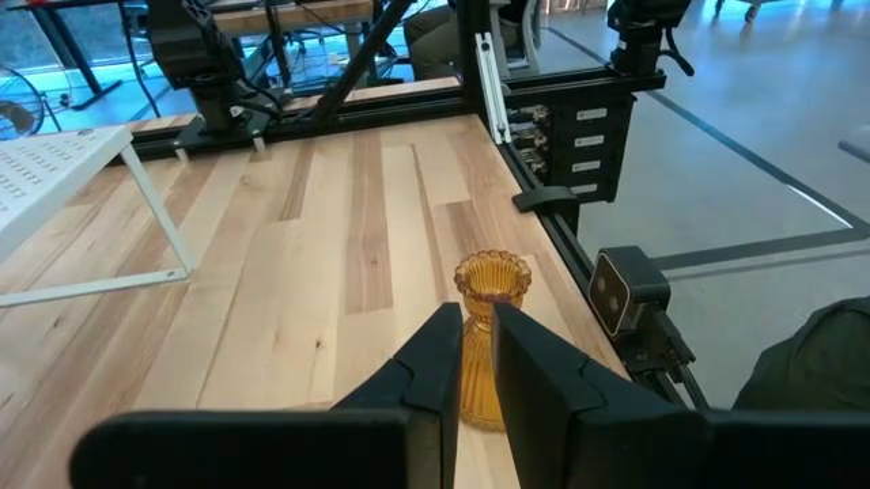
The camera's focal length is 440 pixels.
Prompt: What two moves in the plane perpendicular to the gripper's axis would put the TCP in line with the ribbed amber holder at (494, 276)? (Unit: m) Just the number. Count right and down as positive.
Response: [0.021, 0.042]

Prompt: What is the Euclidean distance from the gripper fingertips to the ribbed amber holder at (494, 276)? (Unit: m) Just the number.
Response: 0.136

